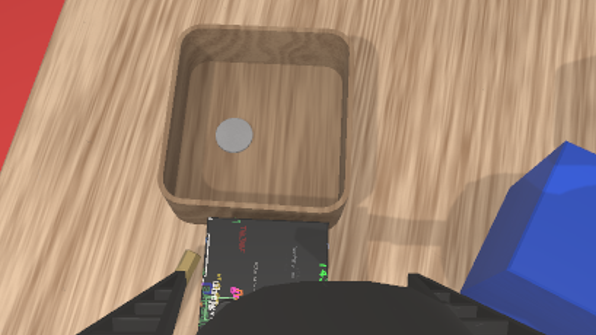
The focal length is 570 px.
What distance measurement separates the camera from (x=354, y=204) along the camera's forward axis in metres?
0.294

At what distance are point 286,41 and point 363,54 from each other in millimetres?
51

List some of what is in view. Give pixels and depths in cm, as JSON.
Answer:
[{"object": "coin", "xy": [233, 136], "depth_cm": 30.0}, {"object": "cube", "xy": [592, 255], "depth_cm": 22.6}, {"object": "tray", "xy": [279, 114], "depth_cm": 30.8}]

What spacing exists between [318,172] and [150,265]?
9.8 centimetres

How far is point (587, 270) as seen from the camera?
0.735ft

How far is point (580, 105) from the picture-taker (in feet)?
1.042

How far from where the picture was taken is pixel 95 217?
0.941ft

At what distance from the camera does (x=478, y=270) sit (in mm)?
266

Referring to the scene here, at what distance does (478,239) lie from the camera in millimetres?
290

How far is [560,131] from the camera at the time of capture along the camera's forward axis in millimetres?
312

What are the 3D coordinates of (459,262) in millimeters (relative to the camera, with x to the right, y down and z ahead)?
(78, 47, 285)

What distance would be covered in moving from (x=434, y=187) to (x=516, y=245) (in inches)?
2.94

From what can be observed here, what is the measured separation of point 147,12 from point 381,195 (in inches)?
6.75

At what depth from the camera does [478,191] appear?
29.9 centimetres

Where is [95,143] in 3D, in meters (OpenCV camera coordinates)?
(-0.110, -0.013, 0.302)
